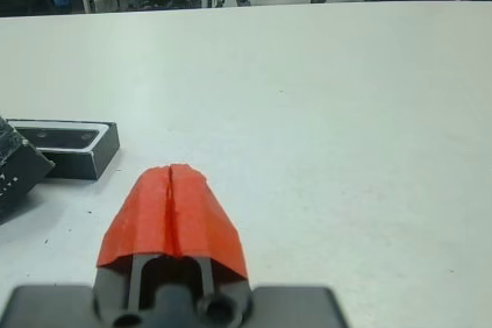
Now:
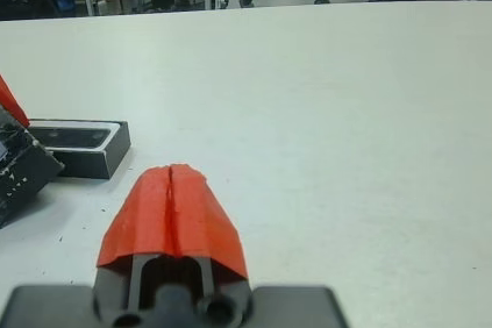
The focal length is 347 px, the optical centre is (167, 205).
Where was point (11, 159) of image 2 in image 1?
[0, 159]
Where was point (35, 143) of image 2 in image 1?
[25, 142]
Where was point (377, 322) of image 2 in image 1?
[355, 325]
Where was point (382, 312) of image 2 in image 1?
[360, 315]
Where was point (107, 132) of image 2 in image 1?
[95, 132]
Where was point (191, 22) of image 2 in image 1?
[187, 20]
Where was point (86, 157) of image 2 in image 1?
[74, 158]
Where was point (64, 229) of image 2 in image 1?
[51, 231]
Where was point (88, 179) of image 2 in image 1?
[76, 180]
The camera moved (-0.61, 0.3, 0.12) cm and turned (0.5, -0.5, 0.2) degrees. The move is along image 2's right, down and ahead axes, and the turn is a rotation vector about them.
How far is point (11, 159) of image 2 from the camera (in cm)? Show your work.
Match in image 1: (0, 159)
Lens distortion: small
Corrected for the turn = (0, 159) rotated by (-0.5, 0.5, -0.2) degrees = (4, 163)
Parallax in x = 4 - 11 = -7 px, too small to triangulate
Estimated depth ~ 20.4 cm
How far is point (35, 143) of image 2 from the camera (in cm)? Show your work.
Match in image 1: (25, 142)
Lens distortion: small
Corrected for the turn = (25, 142) rotated by (-0.5, 0.5, -0.2) degrees = (29, 146)
Parallax in x = 29 - 35 = -6 px, too small to triangulate
Estimated depth ~ 20.8 cm
